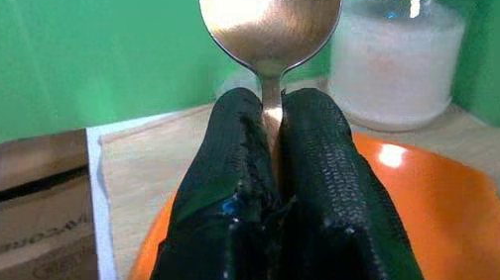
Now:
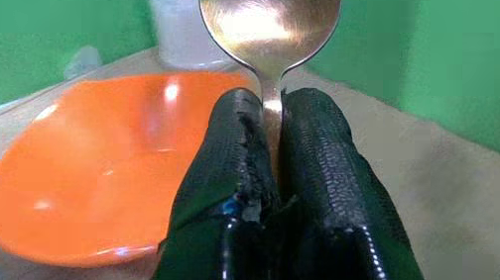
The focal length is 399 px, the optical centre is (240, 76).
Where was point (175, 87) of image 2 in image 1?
hidden
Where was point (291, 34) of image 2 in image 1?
moved
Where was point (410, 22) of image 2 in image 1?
out of view
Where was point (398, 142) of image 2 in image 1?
out of view
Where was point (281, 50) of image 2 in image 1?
moved
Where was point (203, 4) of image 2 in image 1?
moved
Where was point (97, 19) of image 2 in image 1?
hidden
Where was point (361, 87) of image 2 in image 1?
out of view
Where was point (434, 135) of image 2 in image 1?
out of view
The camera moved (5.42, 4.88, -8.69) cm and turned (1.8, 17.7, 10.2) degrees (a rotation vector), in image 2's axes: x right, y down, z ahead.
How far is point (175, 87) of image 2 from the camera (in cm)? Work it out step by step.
Same point in image 1: hidden, so can't triangulate
Estimated depth: about 34.7 cm
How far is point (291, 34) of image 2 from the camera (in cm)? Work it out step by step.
Same point in image 1: it moved, so can't triangulate
Estimated depth: about 11.9 cm
